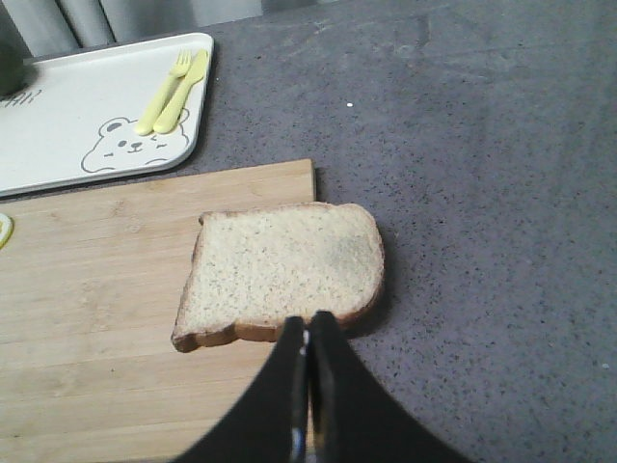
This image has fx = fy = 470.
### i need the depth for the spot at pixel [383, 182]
40.9 cm

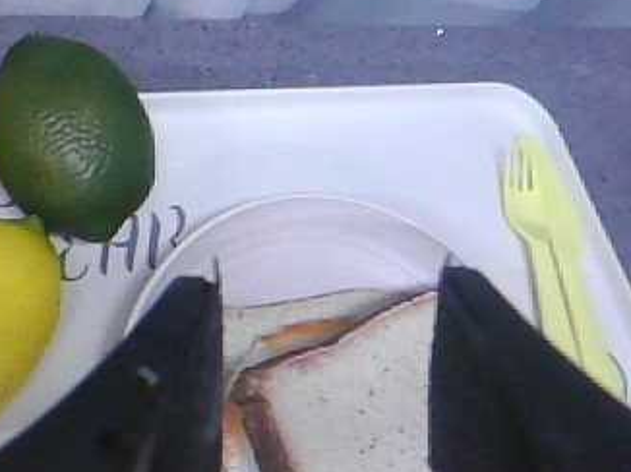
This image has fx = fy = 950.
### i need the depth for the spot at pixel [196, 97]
44.5 cm

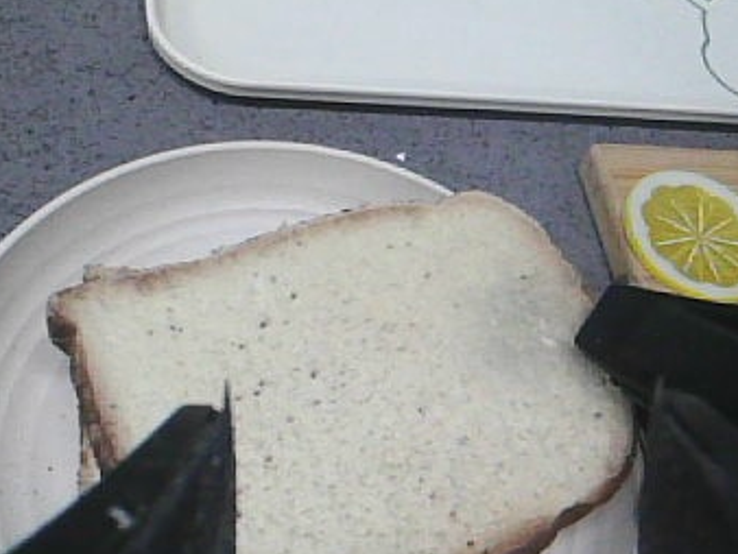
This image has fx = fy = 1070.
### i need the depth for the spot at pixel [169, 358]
29.1 cm

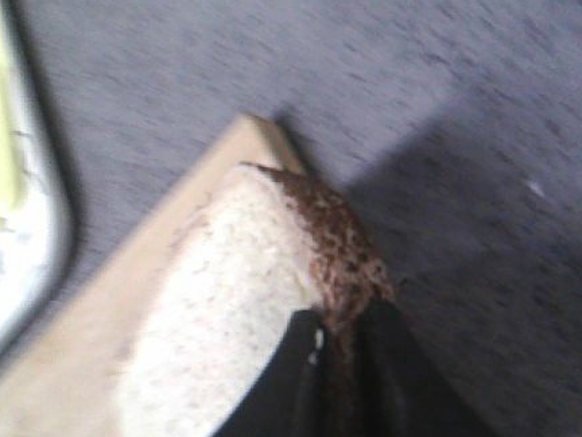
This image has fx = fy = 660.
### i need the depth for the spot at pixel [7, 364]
34.9 cm

